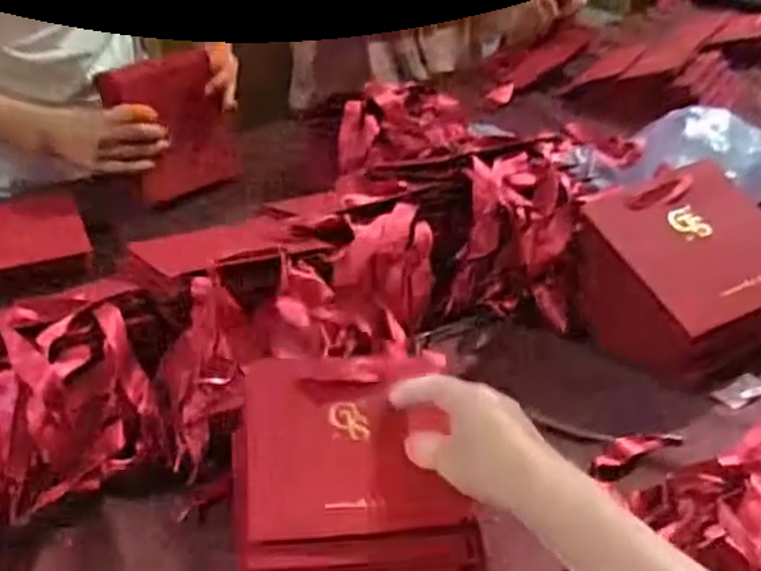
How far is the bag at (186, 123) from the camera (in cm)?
92.5
